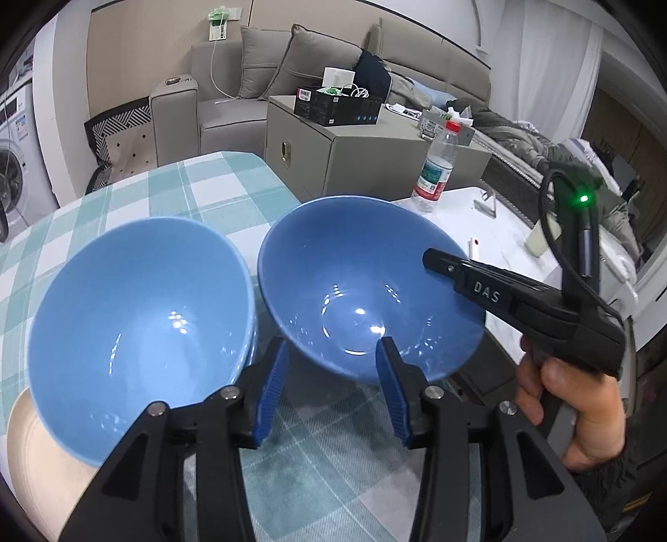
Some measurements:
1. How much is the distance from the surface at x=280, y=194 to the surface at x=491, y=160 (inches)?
approximately 50.0 inches
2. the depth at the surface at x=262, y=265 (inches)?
approximately 6.1 inches
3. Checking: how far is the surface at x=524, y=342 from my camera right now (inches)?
approximately 5.3 inches
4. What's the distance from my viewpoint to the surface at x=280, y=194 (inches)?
approximately 14.1 inches
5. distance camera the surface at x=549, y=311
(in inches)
approximately 3.6 inches
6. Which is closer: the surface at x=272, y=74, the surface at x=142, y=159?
the surface at x=272, y=74
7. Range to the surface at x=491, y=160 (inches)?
approximately 42.1 inches
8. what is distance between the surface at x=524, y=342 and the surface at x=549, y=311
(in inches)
approximately 2.3 inches
